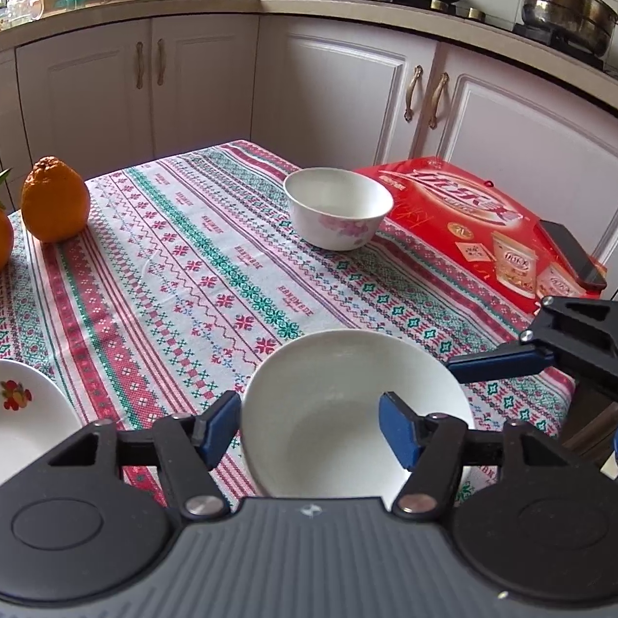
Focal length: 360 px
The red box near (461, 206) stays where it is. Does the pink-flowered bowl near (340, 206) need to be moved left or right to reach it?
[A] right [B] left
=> [A]
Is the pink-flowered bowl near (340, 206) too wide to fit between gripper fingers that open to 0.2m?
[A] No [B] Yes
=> [A]
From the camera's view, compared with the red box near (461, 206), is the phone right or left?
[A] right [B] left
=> [A]
